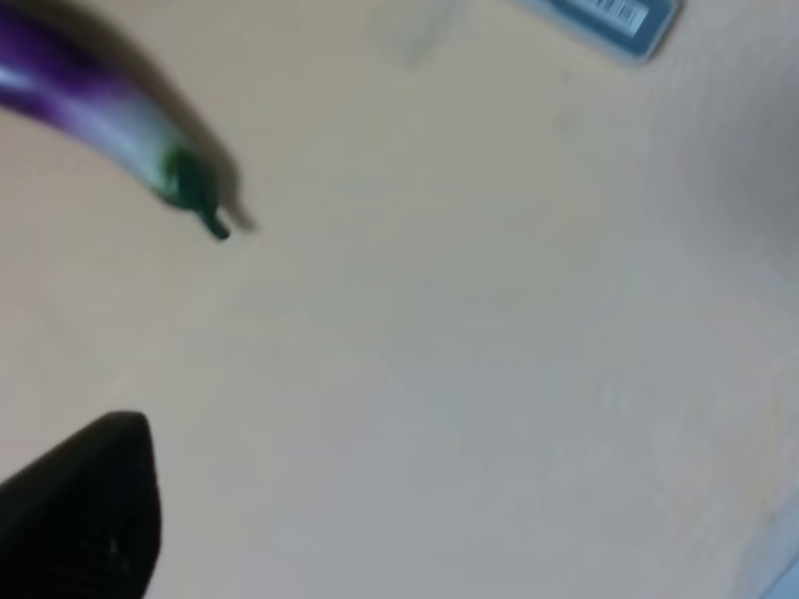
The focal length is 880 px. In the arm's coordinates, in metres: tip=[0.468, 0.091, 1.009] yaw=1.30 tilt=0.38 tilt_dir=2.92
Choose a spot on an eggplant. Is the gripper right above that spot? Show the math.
Eggplant: pixel (50, 79)
Going straight down, the gripper lands at: (486, 305)
Error right in the image: about -0.181 m
Error up in the image: about 0.099 m
Image right, in the arm's axes = (cos(yaw), sin(yaw)) = (cos(1.30), sin(1.30)) = (0.267, 0.964)
Image up, in the arm's axes = (-sin(yaw), cos(yaw)) = (-0.964, 0.267)
Move = error right * image right + error up * image up = -0.181 * (0.267, 0.964) + 0.099 * (-0.964, 0.267) = (-0.144, -0.148) m
Target = tip + move = (0.468, 0.091) + (-0.144, -0.148) = (0.324, -0.057) m
Length of the move = sqrt((-0.144)^2 + (-0.148)^2) = 0.206 m
Lined up (within 0.02 m)? 0.206 >= 0.02, so no
